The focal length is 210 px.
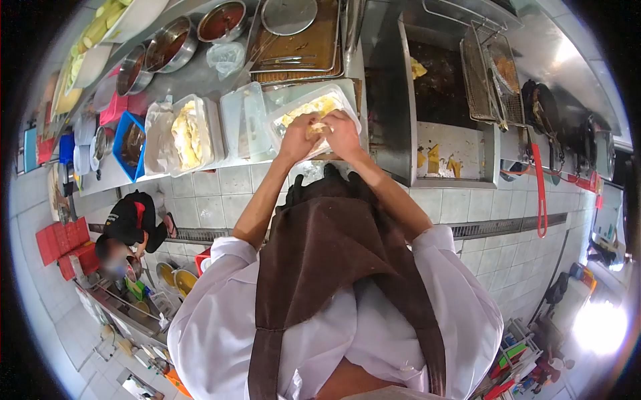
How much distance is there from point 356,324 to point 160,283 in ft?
8.680

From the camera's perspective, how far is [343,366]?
0.451 ft

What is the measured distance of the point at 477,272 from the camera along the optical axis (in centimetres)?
156.4

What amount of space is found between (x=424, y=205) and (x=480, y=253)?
2.806ft

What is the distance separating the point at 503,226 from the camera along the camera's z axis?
62.36 inches

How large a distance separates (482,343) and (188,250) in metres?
2.419

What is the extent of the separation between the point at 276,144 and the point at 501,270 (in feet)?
8.112

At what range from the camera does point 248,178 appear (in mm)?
1530

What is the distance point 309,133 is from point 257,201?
0.699 feet

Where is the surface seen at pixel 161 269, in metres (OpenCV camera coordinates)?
(-1.949, 0.734, 1.776)

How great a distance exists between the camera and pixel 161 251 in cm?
188.9

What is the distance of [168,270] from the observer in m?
1.711

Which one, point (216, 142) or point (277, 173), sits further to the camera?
point (216, 142)

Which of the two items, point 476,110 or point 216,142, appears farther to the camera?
point 216,142

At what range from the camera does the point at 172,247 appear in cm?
186.1

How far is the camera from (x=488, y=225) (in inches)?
59.79

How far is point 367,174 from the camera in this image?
464mm

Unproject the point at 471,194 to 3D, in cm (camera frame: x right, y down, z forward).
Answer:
(128.3, -11.7, 146.4)

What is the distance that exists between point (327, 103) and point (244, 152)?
0.309 meters

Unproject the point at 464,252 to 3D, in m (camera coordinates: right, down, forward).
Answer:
(1.318, 0.425, 1.584)
